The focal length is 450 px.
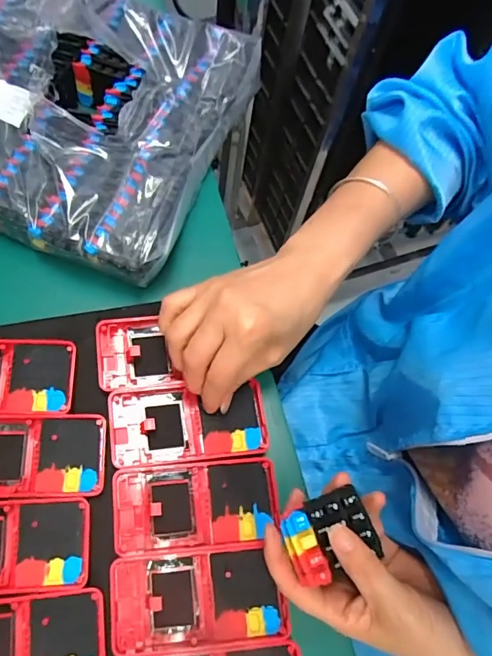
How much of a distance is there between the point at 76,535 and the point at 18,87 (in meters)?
0.405

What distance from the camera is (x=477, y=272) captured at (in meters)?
0.336

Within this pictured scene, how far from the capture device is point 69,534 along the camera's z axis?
30.8 cm

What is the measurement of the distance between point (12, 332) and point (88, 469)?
0.445ft

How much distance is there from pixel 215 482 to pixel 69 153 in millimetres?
304

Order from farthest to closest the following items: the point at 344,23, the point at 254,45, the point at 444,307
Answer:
the point at 344,23 → the point at 254,45 → the point at 444,307

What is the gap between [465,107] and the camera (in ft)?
1.241

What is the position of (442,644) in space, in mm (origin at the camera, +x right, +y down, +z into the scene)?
(113, 188, 272)

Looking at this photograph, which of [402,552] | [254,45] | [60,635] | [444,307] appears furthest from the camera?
[254,45]

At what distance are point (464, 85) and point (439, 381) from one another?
23.8 centimetres

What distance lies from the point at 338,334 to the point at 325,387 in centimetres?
5.7

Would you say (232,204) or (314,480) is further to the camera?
(232,204)

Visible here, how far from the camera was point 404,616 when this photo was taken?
26.9cm

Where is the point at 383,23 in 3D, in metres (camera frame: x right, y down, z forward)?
(0.146, -0.337, 0.560)

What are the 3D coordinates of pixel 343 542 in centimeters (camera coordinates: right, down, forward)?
(5.6, 13.3, 27.7)

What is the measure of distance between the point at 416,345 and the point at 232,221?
0.997m

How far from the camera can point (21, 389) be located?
0.343m

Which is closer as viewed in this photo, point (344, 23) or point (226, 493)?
point (226, 493)

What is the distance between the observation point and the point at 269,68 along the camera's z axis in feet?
2.851

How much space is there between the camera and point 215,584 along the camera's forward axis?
311 millimetres

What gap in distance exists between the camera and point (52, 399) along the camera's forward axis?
34.5 cm

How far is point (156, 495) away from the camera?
0.336 meters

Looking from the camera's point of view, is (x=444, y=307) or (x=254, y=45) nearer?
(x=444, y=307)
